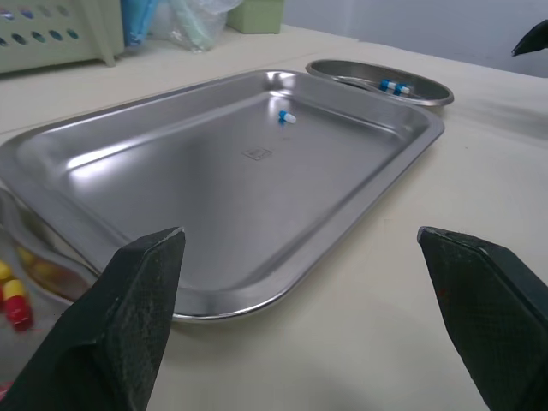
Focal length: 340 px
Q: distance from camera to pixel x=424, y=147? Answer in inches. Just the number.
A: 10.0
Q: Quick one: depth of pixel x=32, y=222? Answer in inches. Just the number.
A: 6.5
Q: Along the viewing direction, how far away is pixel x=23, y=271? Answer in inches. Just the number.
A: 6.1
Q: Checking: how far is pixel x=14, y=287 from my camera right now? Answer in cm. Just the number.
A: 14.6
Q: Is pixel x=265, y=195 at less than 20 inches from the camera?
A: Yes.
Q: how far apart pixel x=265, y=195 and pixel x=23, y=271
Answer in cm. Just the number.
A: 13.9
